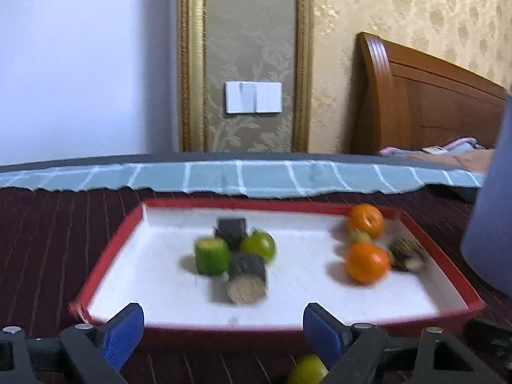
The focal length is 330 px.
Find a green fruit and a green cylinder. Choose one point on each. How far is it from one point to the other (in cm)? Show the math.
Green fruit: at (259, 245), depth ≈ 30.5 cm
Green cylinder: at (212, 256), depth ≈ 29.7 cm
Difference across the image ≈ 4.4 cm
Depth difference = 30.5 - 29.7 = 0.8 cm
Total distance = √(difference across the image² + depth difference²) = √(4.4² + 0.8²) = 4.5 cm
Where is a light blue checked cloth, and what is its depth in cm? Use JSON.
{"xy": [183, 177], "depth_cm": 54.9}
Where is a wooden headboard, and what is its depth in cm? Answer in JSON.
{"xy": [426, 99], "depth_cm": 106.9}
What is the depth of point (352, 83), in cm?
103.4
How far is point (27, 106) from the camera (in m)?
0.770
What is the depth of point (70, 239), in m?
0.364
